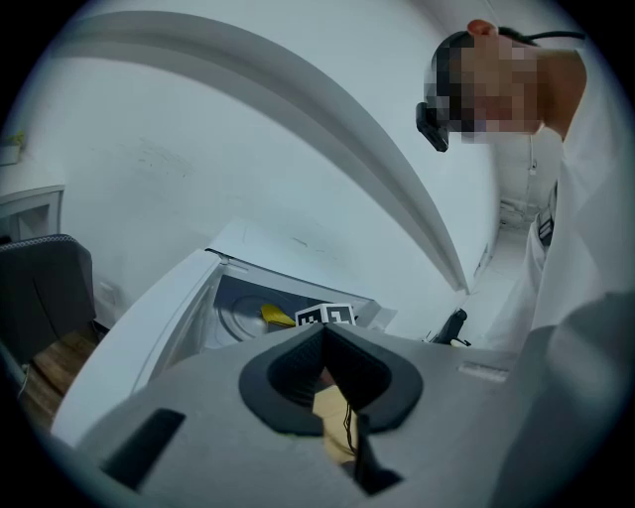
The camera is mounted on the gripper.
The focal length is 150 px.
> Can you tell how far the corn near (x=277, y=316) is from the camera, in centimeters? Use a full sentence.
Relative to the camera, the corn near (x=277, y=316) sits at a depth of 36.7 cm.
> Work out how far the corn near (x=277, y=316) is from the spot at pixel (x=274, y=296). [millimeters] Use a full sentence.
The distance from the corn near (x=277, y=316) to the spot at pixel (x=274, y=296) is 145 mm.
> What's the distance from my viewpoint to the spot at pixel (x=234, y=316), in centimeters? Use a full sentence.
Seen from the camera, the spot at pixel (x=234, y=316) lies at a depth of 34.4 cm.
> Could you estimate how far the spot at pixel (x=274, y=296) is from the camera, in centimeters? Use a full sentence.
In camera coordinates, the spot at pixel (x=274, y=296) has a depth of 50.4 cm.
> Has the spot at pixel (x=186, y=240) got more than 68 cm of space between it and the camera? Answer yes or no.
no
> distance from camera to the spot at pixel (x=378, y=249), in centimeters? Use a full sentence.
The range from the camera to the spot at pixel (x=378, y=249) is 82.3 cm.
